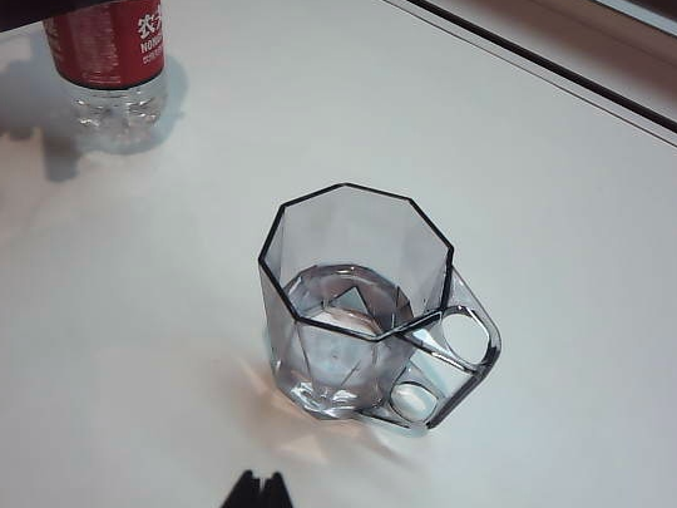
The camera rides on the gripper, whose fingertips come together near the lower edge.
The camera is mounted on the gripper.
1. Check whether the bottle located at (105, 45) sits less than 14 centimeters away from the jaw tips.
No
2. The mug located at (362, 284) sideways from the fingers: how far?
I'd say 3 centimeters right.
3. The mug located at (362, 284): how far in front of the fingers, along the direction the hand points?
I'd say 19 centimeters.
